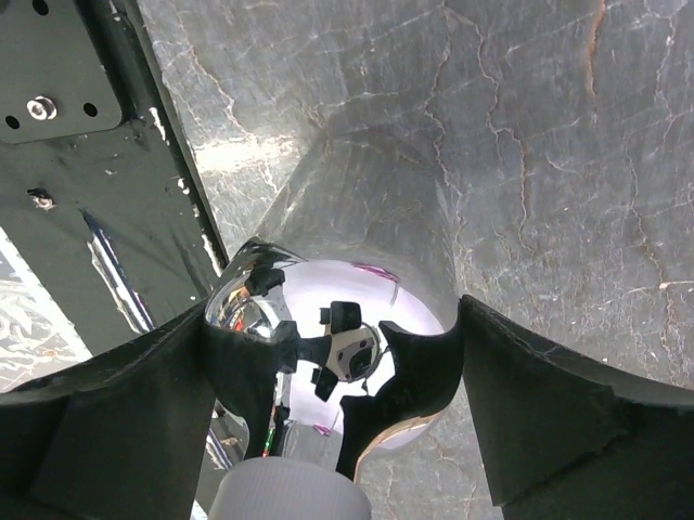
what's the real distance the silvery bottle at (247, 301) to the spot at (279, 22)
It's about 12.3 centimeters.

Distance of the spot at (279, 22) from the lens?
17.0 centimeters from the camera.

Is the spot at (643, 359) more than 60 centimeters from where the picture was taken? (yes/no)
No

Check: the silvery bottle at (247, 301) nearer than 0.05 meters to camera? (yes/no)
No

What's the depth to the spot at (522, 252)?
22.3 centimeters or so.

